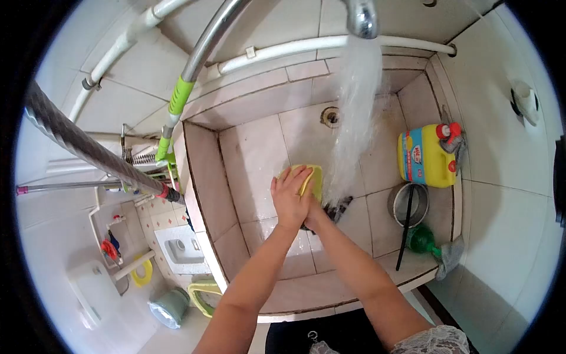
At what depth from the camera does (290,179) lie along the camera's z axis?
0.39 meters

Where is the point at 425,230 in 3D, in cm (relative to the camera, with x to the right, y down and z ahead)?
(41.6, 15.2, 43.8)

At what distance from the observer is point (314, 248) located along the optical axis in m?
0.54

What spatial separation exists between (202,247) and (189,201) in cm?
11.1

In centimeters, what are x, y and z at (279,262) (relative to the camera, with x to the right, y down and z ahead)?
(-2.5, 15.7, 32.9)

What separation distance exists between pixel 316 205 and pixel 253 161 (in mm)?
241

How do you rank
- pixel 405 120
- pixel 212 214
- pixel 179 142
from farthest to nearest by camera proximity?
pixel 405 120
pixel 212 214
pixel 179 142

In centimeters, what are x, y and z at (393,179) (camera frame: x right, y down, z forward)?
(31.8, -0.7, 50.8)

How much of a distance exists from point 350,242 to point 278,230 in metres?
0.15

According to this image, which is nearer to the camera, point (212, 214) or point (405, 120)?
point (212, 214)

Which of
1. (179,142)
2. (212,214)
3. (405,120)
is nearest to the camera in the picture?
(179,142)

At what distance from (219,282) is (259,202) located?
26.2 centimetres

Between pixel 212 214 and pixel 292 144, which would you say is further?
pixel 292 144

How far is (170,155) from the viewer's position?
42.5cm

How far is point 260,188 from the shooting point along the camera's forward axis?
20.94 inches

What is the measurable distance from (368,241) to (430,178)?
288mm

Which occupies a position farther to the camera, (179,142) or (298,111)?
(298,111)

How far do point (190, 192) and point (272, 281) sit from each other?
261 mm

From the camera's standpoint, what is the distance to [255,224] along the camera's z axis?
0.55 m

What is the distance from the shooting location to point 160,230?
110.2cm

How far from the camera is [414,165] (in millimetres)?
396

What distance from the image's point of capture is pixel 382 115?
494mm

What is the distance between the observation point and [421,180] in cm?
37.1
